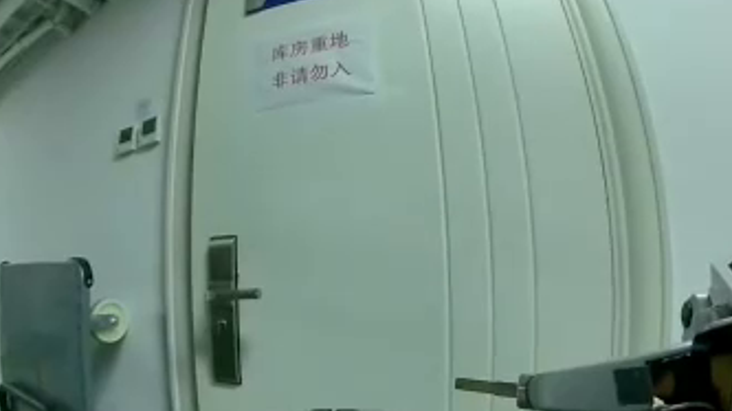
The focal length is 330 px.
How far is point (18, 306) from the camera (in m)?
0.83
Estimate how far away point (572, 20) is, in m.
0.50
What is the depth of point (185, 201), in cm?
79.5
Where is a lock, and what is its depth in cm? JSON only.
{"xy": [225, 310], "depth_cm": 70.6}
